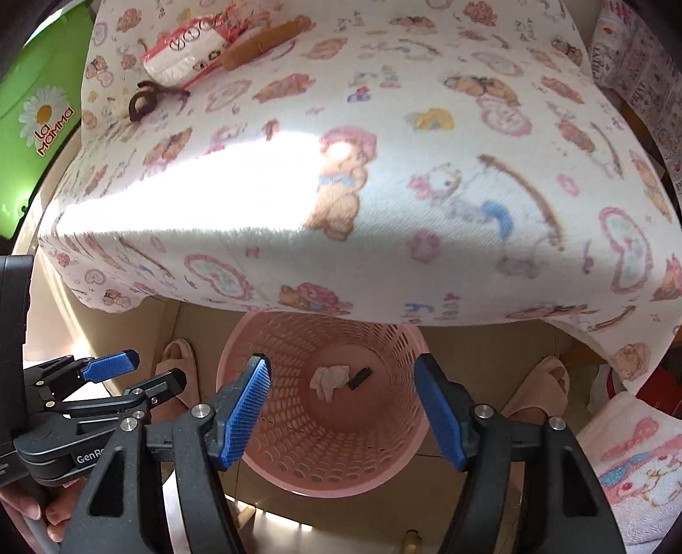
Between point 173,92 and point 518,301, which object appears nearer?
point 518,301

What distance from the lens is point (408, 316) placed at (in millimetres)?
103

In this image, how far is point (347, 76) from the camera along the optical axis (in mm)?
107

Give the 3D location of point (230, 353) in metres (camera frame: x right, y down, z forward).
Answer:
(-0.130, 0.089, 0.287)

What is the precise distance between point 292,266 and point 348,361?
39.3cm

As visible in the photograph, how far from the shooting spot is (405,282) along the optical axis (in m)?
0.08

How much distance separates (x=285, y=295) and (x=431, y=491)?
0.48 meters

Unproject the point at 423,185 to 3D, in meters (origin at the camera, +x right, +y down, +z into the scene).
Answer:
(0.024, -0.027, 0.073)

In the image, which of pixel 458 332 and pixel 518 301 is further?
pixel 458 332

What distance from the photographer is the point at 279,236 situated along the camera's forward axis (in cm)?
8.1

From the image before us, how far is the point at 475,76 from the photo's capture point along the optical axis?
0.10 meters

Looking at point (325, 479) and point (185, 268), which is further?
point (325, 479)

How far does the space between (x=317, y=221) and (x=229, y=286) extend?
61 millimetres

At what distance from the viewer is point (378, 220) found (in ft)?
0.24

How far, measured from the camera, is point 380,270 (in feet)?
0.27

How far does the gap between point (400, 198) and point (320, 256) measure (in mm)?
30

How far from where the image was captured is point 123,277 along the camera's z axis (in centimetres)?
16.5
